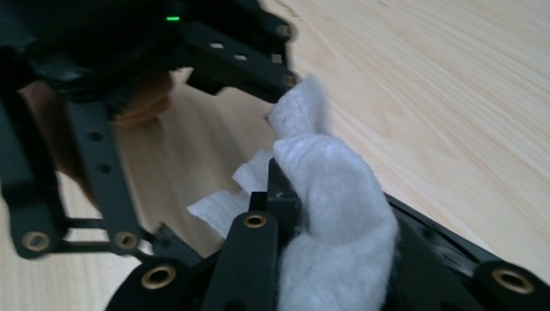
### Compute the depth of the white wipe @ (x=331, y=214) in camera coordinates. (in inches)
In camera coordinates, the white wipe @ (x=331, y=214) has a depth of 2.8 in.

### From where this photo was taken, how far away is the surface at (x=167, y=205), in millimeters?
Measured from the camera, the surface at (x=167, y=205) is 154 mm away.

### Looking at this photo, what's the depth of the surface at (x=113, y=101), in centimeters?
The surface at (x=113, y=101) is at a depth of 9.5 cm.

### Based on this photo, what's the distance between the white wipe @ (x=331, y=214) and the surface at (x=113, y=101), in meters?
A straight line from the white wipe @ (x=331, y=214) to the surface at (x=113, y=101) would be 0.080 m long.

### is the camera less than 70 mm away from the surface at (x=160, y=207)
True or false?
false

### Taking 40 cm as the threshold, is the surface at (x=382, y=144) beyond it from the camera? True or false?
false

